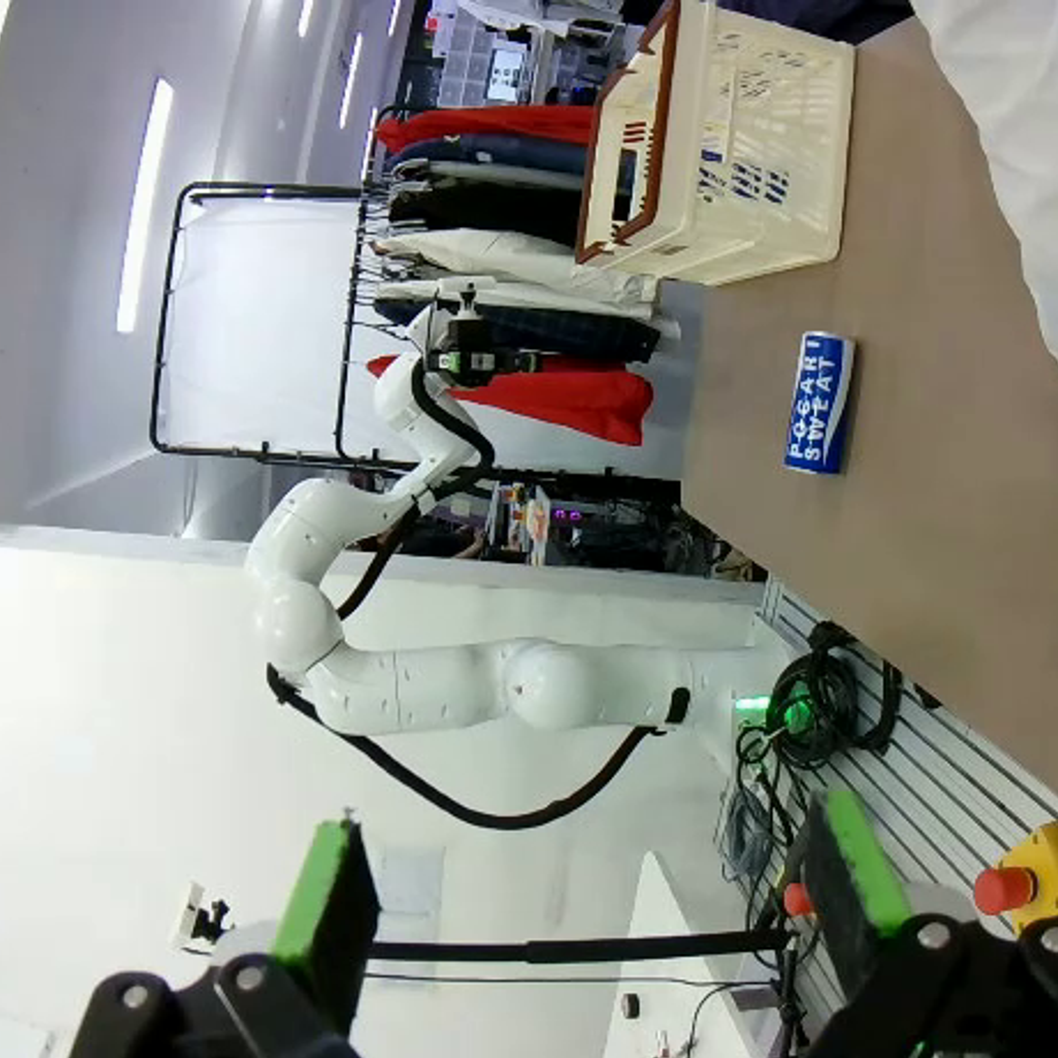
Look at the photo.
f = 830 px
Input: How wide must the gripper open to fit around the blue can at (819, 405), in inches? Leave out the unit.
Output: 2.1
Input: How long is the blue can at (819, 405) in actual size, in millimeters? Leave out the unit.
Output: 132
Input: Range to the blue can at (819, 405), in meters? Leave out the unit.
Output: 0.747
